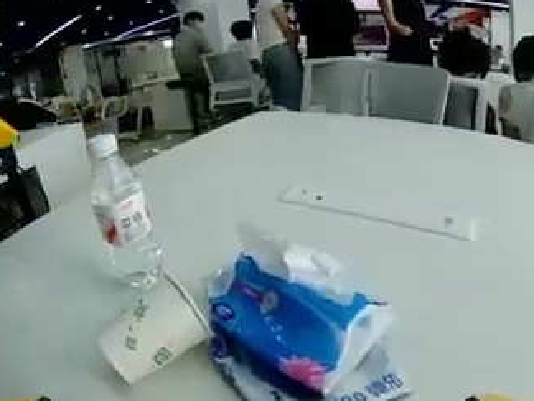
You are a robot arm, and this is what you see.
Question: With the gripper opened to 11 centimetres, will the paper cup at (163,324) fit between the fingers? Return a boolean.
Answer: True

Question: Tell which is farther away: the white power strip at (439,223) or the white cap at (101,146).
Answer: The white power strip

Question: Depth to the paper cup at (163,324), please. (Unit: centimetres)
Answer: 26.7 centimetres

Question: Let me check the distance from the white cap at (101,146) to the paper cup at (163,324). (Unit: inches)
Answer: 7.7 inches

